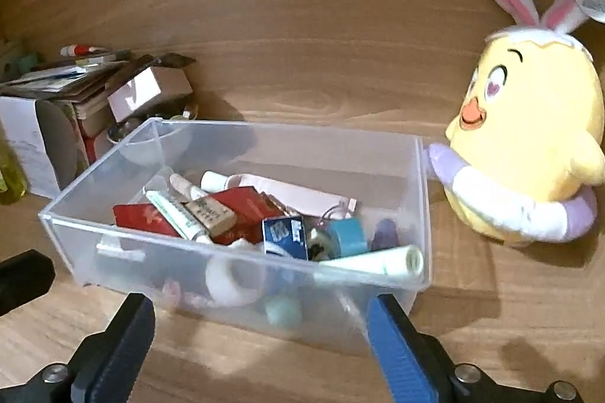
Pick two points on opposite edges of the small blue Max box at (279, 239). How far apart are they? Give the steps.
Real span ≈ 2.8 cm
Opposite edges: (263, 241), (305, 237)
Apparent span = √((305 − 263)² + (241 − 237)²) = 42 px
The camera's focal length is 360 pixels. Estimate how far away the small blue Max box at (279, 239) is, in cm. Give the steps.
Distance = focal length × real span / apparent span = 360 × 2.8 / 42 = 24.0 cm
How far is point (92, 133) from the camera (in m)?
0.394
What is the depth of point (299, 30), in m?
0.350
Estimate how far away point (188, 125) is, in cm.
33.8
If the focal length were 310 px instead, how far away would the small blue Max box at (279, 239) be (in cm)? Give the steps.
Distance = focal length × real span / apparent span = 310 × 2.8 / 42 = 20.7 cm
